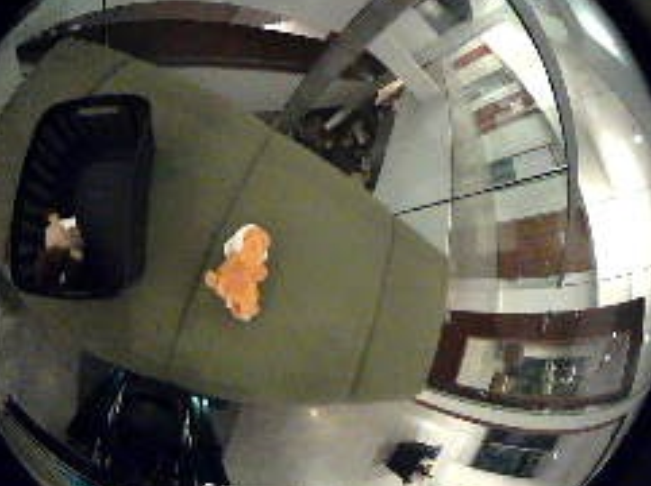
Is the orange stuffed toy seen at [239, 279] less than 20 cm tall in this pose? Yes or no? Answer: Yes
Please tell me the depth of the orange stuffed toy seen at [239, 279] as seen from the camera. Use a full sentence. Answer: Along the camera's viewing axis, the orange stuffed toy seen at [239, 279] is 38.6 cm out.
